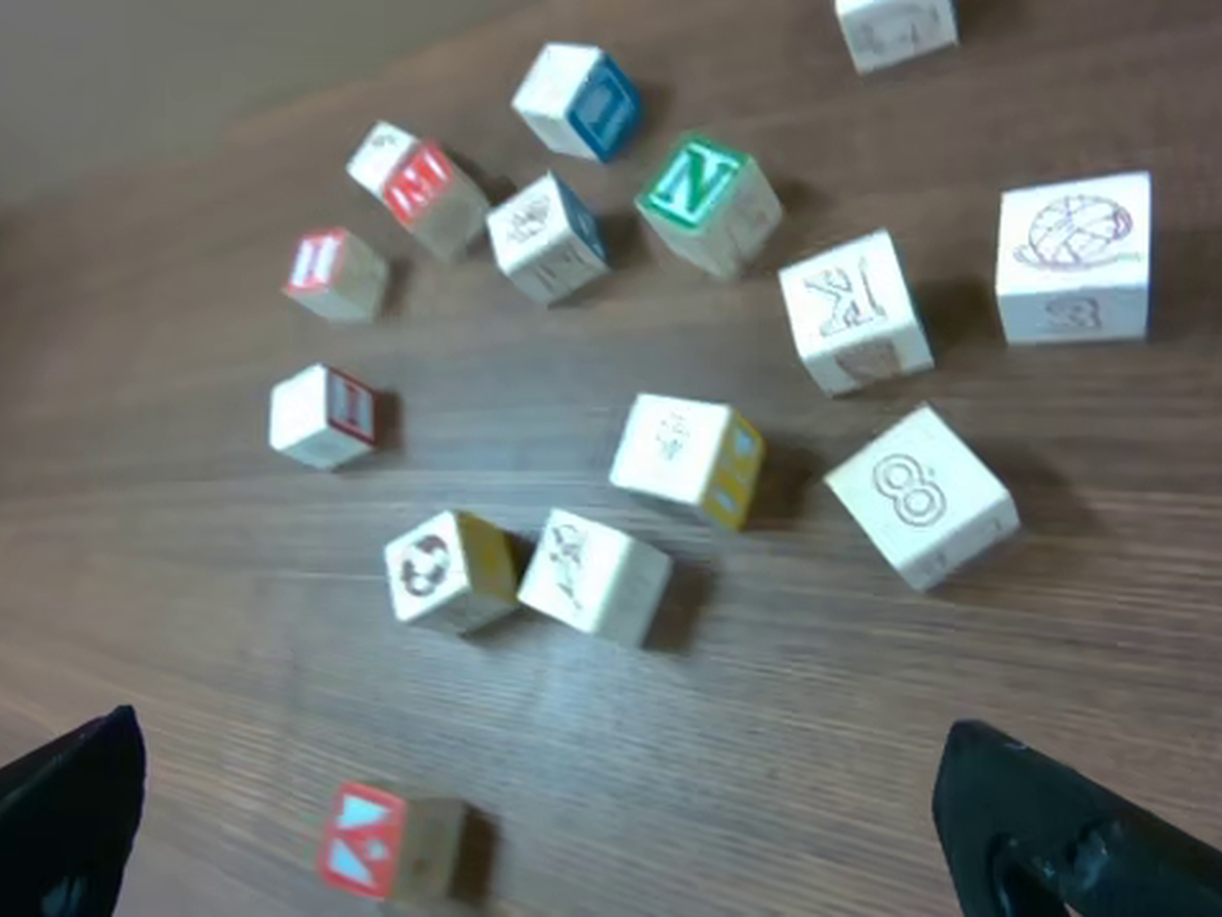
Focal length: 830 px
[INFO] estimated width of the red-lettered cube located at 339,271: 41 mm
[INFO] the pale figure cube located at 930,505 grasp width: 29 mm
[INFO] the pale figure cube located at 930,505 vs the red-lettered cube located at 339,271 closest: the pale figure cube
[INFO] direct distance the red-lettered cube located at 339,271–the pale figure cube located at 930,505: 260 mm
